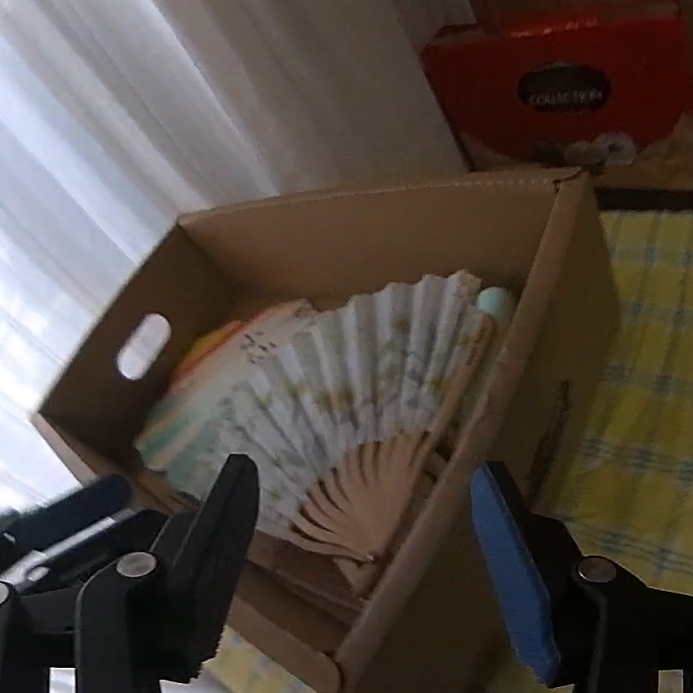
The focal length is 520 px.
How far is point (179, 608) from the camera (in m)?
0.068
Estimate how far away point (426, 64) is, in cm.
58.4
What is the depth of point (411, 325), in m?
0.316
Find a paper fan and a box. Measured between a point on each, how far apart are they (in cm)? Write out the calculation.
Paper fan: pixel (341, 421), depth ≈ 29.1 cm
Box: pixel (420, 644), depth ≈ 15.1 cm
Gap across the image ≈ 6.3 cm
Depth gap = 29.1 - 15.1 = 14.0 cm
Total distance = √(gap across the image² + depth gap²) = √(6.3² + 14.0²) = 15.4 cm
